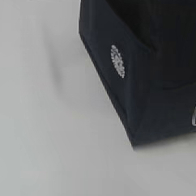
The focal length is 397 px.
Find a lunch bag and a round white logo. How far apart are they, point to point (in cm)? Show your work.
Lunch bag: pixel (169, 53), depth ≈ 32.7 cm
Round white logo: pixel (118, 61), depth ≈ 40.4 cm
Difference across the image ≈ 3.4 cm
Depth difference = 40.4 - 32.7 = 7.7 cm
Total distance = √(difference across the image² + depth difference²) = √(3.4² + 7.7²) = 8.4 cm
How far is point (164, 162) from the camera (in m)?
0.411
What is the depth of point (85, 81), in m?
0.492
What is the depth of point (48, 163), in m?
0.424
